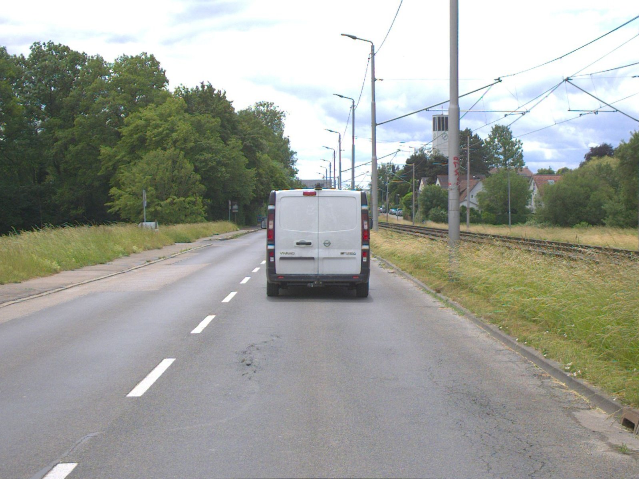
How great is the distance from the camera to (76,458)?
8474 millimetres

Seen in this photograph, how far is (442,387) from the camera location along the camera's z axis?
12.3 metres

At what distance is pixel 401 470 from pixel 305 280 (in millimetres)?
15010

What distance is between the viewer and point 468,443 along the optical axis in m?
9.42

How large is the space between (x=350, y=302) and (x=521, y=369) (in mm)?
10015

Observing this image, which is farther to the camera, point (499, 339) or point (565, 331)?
point (499, 339)

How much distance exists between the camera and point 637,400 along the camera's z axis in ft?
34.7

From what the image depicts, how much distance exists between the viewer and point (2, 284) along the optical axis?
29.3m

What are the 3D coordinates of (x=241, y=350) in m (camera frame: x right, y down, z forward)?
(-0.87, 1.23, 15.24)

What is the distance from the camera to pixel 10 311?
2223cm

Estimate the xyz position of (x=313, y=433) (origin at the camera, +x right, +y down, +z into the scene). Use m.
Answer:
(-0.04, 1.35, 9.62)

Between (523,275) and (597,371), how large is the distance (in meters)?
5.45

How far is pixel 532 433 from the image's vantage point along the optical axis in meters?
9.74

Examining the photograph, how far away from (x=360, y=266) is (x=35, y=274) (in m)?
11.9

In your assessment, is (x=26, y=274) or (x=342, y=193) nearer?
(x=342, y=193)

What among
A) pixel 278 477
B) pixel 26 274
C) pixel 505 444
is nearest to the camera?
pixel 278 477

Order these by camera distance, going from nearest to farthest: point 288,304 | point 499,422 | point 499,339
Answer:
point 499,422 → point 499,339 → point 288,304

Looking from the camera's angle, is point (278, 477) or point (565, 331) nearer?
point (278, 477)

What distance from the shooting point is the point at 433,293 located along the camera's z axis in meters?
26.4

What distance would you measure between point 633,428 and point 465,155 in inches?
664

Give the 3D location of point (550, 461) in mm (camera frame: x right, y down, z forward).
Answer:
(1461, 1392, 8652)

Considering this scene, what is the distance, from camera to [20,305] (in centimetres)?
2340

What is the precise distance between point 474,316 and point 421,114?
127 feet
